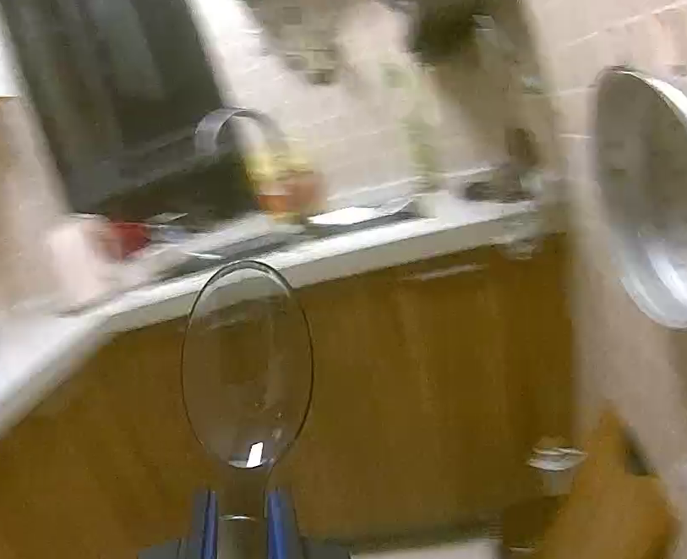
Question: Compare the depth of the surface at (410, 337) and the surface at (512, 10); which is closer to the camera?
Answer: The surface at (512, 10)

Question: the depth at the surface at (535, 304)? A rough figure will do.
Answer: 105 centimetres

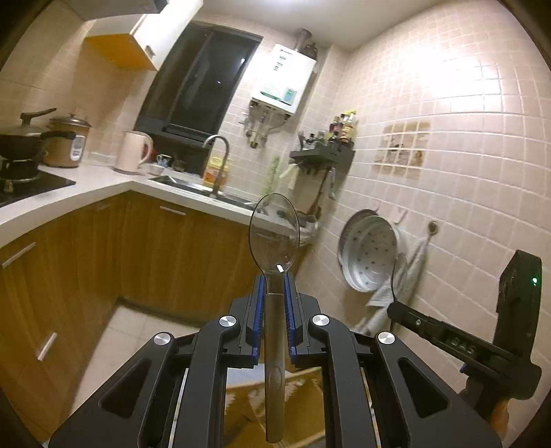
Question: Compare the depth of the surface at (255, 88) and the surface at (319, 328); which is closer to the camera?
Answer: The surface at (319, 328)

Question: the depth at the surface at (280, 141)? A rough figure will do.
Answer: 154 centimetres

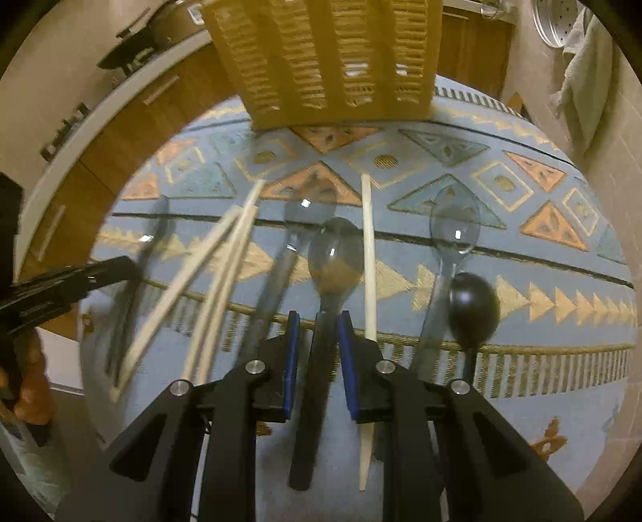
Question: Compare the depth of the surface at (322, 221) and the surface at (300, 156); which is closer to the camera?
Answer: The surface at (322, 221)

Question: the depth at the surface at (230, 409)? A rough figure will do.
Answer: 6 centimetres

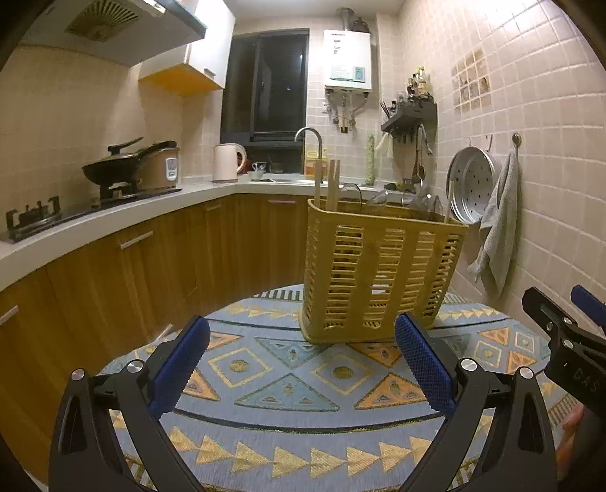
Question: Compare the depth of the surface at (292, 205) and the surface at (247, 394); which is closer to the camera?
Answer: The surface at (247, 394)

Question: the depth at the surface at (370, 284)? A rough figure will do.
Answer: 23 centimetres

